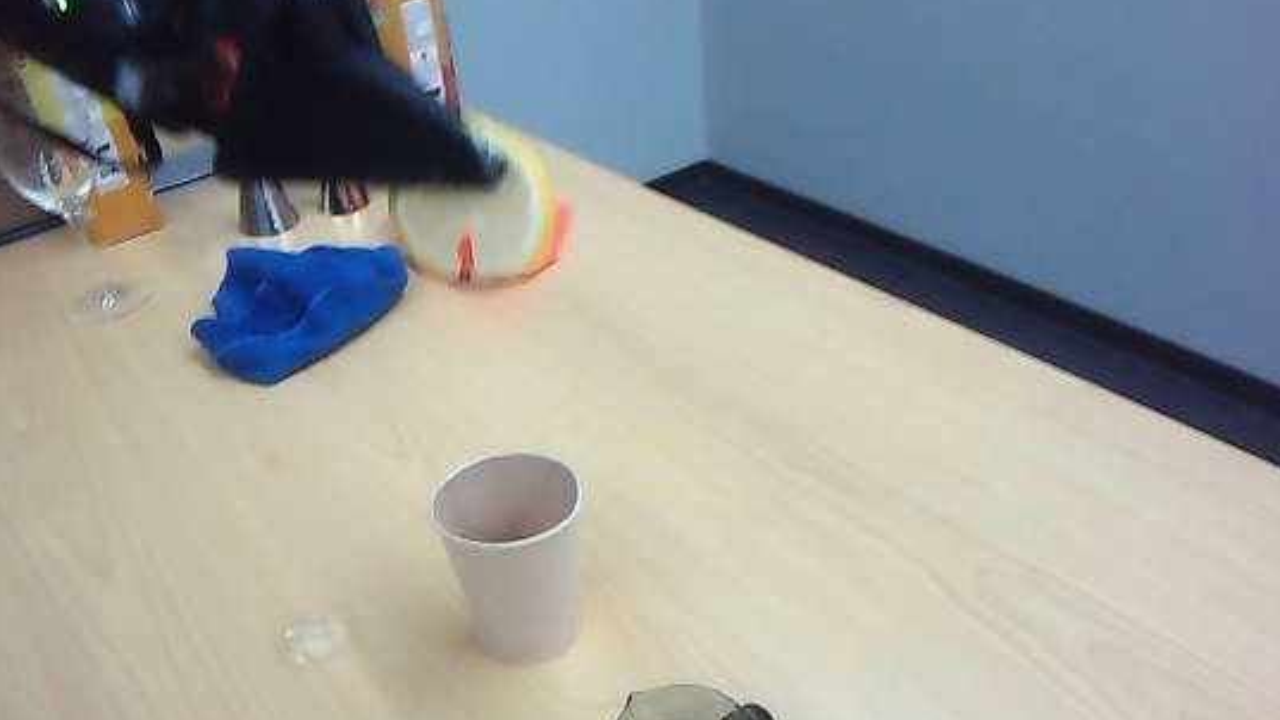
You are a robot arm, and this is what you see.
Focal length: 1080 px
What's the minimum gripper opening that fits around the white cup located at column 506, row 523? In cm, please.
6.2 centimetres.
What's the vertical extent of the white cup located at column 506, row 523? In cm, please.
9.3 centimetres.
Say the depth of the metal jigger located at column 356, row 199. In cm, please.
108.9 centimetres.
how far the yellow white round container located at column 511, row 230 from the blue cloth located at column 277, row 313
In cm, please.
57.3 centimetres.
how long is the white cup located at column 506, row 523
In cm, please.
10.7 centimetres.
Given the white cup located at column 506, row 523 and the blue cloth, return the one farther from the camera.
The blue cloth.
